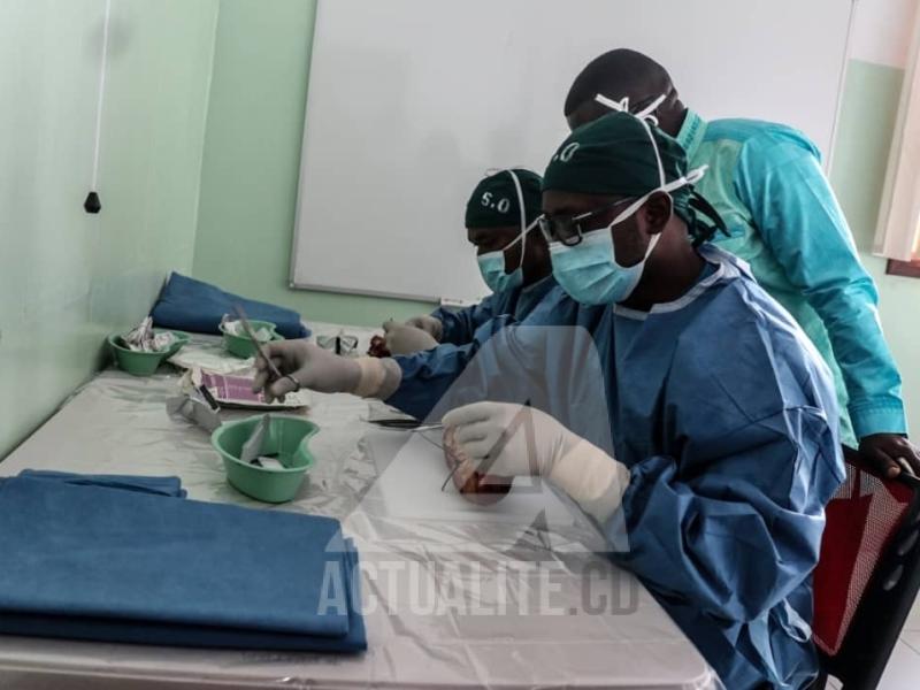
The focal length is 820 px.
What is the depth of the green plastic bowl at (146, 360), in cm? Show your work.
Edges: (105, 344), (187, 337)
Real size ≈ 15.4 cm
Size in pixels = √((187 - 105)² + (344 - 337)²) = 82 px
Depth = focal length · real size / size in pixels = 820 · 15.4 / 82 = 154.0 cm
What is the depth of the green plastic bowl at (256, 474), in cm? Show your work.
Edges: (212, 434), (316, 434)
Real size ≈ 13.7 cm
Size in pixels = 316 - 212 = 104 px
Depth = focal length · real size / size in pixels = 820 · 13.7 / 104 = 108.0 cm
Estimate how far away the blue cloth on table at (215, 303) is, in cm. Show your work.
Edges: (160, 289), (307, 336)
Real size ≈ 37.9 cm
Size in pixels = √((307 - 160)² + (336 - 289)²) = 154 px
Depth = focal length · real size / size in pixels = 820 · 37.9 / 154 = 201.8 cm
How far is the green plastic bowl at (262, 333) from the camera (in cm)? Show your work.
Edges: (221, 334), (283, 338)
Real size ≈ 13.0 cm
Size in pixels = √((283 - 221)² + (338 - 334)²) = 62 px
Depth = focal length · real size / size in pixels = 820 · 13.0 / 62 = 171.9 cm
